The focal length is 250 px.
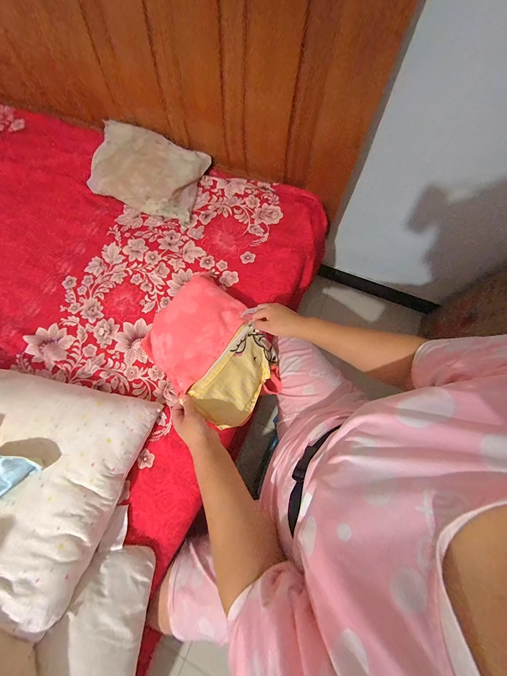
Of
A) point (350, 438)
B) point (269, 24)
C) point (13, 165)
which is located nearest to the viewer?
point (350, 438)

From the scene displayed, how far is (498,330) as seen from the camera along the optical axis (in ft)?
2.298

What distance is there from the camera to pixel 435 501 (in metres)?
0.210

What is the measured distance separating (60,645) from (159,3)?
1238mm

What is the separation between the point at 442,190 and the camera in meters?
0.712

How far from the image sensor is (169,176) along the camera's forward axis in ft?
2.480

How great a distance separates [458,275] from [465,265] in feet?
0.154

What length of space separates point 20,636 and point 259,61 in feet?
3.846

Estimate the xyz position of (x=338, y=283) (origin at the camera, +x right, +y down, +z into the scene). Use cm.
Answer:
(42.2, -26.8, 121.6)

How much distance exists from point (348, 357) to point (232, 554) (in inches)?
14.76

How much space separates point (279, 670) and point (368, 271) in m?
1.183

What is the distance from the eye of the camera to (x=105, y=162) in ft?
2.519

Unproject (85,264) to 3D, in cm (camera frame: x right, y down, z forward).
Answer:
(-50.4, -22.1, 73.9)

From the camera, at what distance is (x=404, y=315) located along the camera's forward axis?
1.152 metres

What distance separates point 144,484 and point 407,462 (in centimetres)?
55.7

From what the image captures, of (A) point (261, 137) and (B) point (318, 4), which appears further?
(A) point (261, 137)

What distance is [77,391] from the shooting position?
22.56 inches

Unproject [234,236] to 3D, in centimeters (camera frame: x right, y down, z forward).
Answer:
(-5.8, -30.9, 74.4)

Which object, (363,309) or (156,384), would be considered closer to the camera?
(156,384)

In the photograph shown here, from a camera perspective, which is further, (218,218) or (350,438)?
(218,218)

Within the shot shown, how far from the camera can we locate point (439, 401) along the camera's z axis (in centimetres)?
26.1

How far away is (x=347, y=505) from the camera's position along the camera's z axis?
25.4cm

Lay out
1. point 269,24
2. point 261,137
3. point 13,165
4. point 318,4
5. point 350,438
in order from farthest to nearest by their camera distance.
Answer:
point 13,165, point 261,137, point 269,24, point 318,4, point 350,438
